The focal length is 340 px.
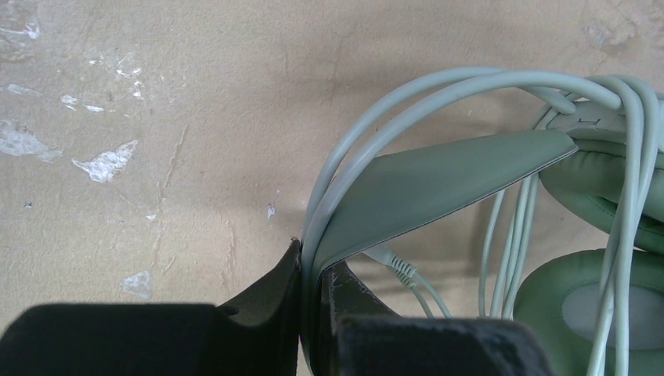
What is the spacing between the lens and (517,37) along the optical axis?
0.685ft

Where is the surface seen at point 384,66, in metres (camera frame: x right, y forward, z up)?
(0.027, 0.192, 0.071)

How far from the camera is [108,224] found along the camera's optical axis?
178mm

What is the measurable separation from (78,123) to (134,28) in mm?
53

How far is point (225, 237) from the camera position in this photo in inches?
7.73

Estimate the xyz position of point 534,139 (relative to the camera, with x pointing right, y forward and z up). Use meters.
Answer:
(0.078, 0.132, 0.021)

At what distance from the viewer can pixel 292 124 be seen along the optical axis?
0.617 feet

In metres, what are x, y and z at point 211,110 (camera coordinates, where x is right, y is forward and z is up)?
(-0.066, 0.175, 0.042)

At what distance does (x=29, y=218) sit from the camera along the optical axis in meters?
0.167

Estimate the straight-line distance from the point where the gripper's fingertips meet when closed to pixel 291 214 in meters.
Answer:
0.059

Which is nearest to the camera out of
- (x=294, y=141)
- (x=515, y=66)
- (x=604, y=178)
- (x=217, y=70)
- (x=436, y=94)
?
(x=436, y=94)

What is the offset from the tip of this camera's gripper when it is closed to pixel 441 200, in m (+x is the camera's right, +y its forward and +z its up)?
(0.043, -0.034, 0.022)

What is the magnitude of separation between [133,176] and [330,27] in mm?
130

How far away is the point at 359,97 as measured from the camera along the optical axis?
19.4 cm

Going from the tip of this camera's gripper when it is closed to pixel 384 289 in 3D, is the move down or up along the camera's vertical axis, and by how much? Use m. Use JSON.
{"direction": "down", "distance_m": 0.045}

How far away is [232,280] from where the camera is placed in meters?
0.205

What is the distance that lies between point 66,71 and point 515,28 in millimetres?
246

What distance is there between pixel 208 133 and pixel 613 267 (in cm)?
19.9

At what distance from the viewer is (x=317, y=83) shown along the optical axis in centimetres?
18.5

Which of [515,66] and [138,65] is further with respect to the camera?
[515,66]

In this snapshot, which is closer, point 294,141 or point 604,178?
point 604,178

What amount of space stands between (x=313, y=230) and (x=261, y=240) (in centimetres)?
9.6

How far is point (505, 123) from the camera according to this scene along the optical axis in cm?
22.4

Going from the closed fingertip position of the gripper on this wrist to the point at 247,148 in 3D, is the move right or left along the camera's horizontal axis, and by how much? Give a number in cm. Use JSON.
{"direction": "left", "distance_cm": 4.2}

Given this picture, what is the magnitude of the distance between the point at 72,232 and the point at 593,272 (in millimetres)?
280

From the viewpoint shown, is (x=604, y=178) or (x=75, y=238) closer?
(x=604, y=178)

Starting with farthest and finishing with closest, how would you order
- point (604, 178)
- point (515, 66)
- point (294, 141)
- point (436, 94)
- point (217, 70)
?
point (515, 66)
point (294, 141)
point (217, 70)
point (604, 178)
point (436, 94)
